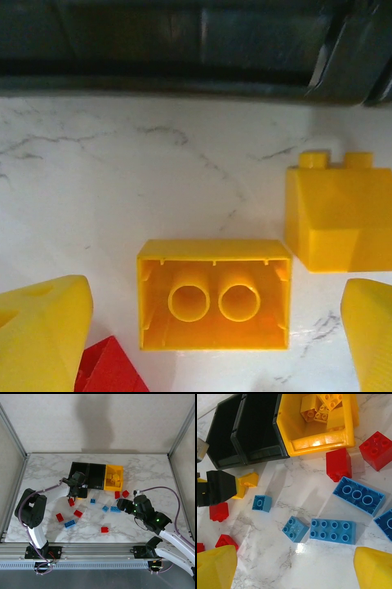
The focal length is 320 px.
Estimate the camera's range to the marble at (76, 188). Measure in cm. Spell it out.

twelve centimetres

Estimate the camera's range to the black bin wall at (158, 49). Measure in cm. Spell it out.

eight centimetres

Estimate the camera's range to the upturned yellow brick at (215, 294). Measure in cm. Spell it out.

eleven centimetres

Estimate the camera's range to the sloped yellow brick at (350, 219). Measure in cm. Spell it out.

nine centimetres

Estimate the camera's range to the spot at (109, 39). Measure in cm. Spell it out.

eight centimetres

